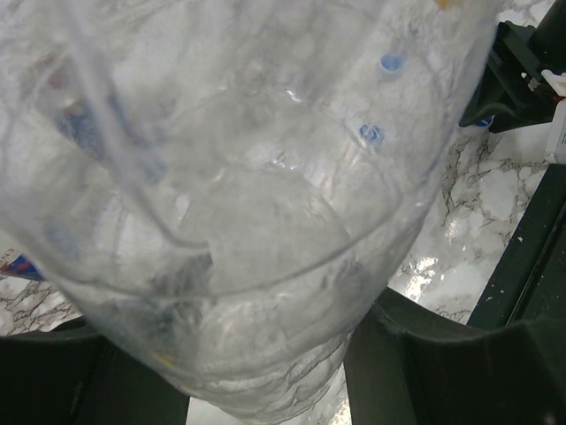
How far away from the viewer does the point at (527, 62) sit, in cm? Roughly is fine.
25 cm
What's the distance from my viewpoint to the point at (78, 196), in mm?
242 mm
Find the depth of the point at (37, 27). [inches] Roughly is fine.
11 in
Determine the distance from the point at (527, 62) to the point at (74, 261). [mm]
349 mm
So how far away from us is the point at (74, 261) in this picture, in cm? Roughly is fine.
23 cm
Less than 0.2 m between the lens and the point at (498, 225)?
no
